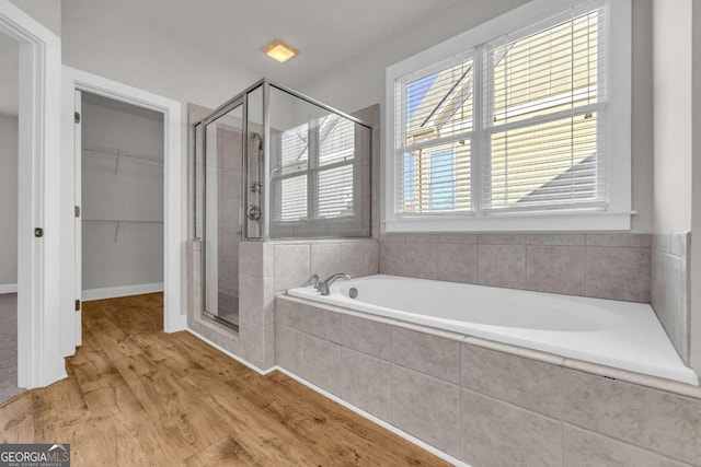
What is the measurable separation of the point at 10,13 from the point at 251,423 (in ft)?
7.45

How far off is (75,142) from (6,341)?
1.58m

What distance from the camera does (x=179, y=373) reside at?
179cm

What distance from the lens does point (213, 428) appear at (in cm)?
129

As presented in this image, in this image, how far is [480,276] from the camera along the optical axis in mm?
2029

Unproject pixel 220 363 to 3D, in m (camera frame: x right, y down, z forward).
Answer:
(-0.86, 0.86, 1.94)

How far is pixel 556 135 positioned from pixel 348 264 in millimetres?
1612

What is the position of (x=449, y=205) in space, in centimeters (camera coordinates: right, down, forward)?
(74, -21, 219)

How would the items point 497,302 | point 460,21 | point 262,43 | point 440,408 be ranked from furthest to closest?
point 262,43 → point 460,21 → point 497,302 → point 440,408

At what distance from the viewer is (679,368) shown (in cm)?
76

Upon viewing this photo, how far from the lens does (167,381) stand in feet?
5.54

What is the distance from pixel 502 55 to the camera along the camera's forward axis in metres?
1.97

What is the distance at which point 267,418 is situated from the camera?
1.36 metres

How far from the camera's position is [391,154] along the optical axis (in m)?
2.53

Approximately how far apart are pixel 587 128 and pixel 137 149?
496 cm

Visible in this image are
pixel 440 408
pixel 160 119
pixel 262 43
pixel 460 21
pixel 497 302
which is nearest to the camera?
pixel 440 408

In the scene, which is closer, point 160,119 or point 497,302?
point 497,302

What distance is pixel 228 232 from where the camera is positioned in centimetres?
230

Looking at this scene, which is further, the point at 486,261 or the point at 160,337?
the point at 160,337

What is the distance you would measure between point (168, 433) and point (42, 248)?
1231mm

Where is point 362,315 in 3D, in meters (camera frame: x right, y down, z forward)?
(0.06, 0.39, 1.41)

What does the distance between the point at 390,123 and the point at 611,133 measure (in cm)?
148
